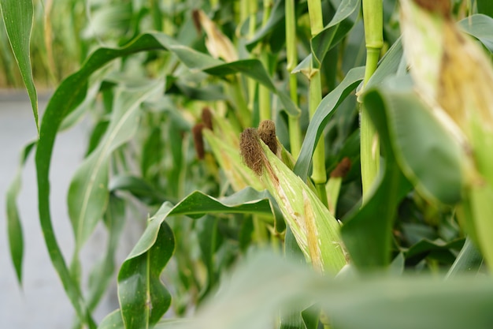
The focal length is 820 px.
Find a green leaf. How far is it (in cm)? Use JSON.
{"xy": [64, 109], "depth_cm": 138.3}
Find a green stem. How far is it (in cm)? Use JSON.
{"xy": [321, 143], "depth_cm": 117.9}
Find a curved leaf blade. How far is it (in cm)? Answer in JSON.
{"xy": [99, 164], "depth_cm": 151.2}
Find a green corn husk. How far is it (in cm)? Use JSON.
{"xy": [297, 205], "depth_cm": 102.0}
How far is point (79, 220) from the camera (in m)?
1.492
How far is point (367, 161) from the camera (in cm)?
104.0
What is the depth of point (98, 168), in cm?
151.3
